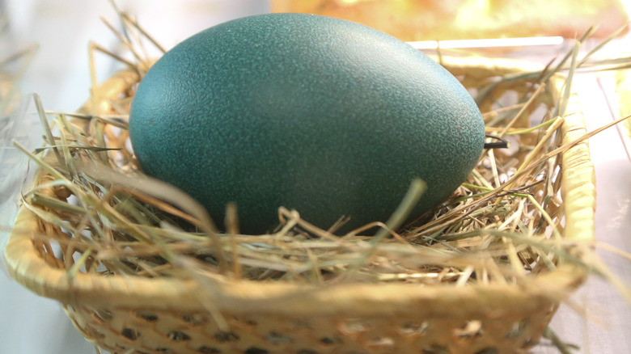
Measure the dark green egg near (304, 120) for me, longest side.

about 5.1 inches

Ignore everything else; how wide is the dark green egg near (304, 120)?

about 2.9 inches

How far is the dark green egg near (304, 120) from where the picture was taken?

about 12.4 inches

